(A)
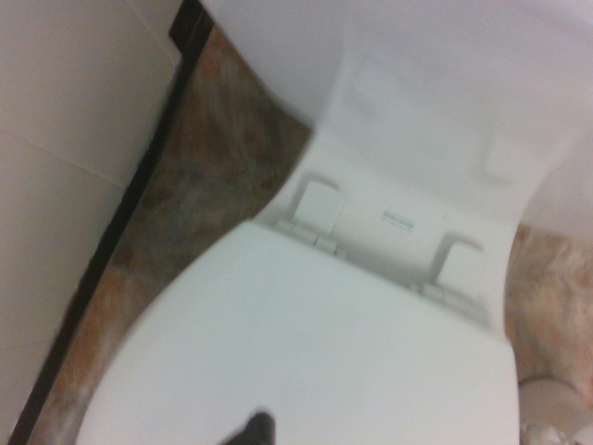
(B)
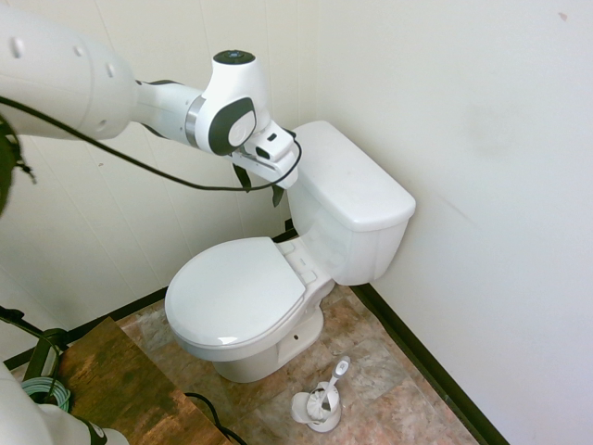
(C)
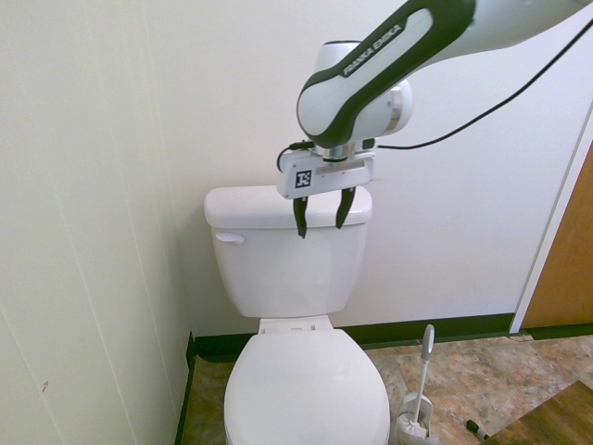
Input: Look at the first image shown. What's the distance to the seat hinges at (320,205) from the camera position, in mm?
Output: 548mm
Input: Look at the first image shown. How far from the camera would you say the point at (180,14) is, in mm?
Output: 795mm
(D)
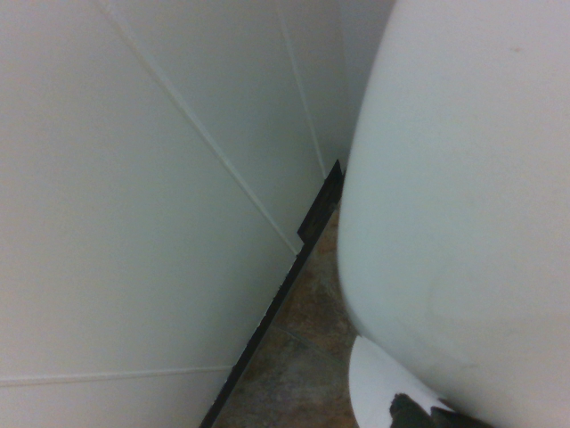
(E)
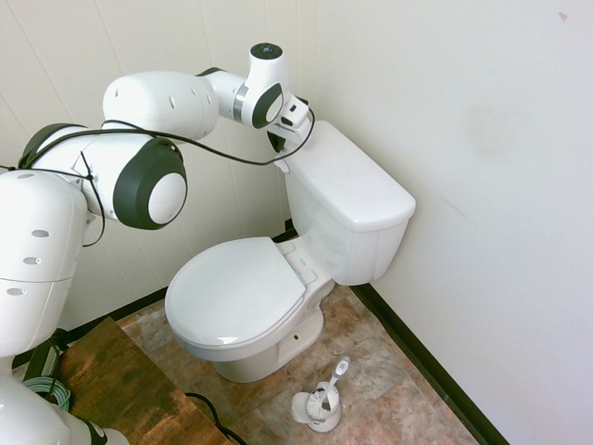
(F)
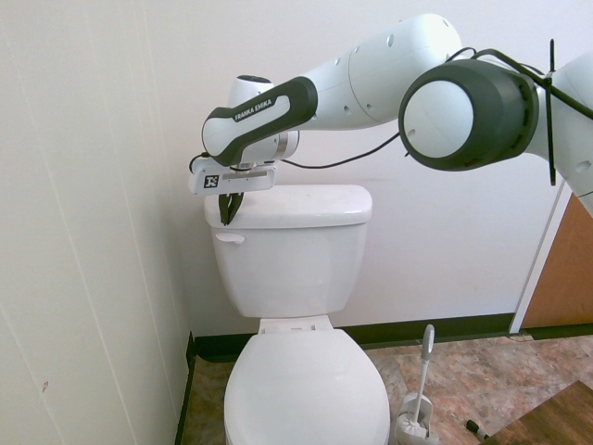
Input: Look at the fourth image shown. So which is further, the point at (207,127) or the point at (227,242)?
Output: the point at (227,242)
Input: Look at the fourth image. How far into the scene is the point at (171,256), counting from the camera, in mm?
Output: 413mm
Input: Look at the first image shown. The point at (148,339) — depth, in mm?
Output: 472mm
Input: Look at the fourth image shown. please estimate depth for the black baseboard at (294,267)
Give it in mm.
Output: 820mm
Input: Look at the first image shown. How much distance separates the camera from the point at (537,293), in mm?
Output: 943mm
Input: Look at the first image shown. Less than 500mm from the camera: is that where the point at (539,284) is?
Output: nope
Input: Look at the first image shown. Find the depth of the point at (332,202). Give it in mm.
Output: 550mm
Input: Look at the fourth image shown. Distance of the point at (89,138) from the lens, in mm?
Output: 268mm
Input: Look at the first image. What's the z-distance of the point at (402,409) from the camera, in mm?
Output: 448mm
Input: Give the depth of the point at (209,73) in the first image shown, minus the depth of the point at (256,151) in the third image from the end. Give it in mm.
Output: 531mm
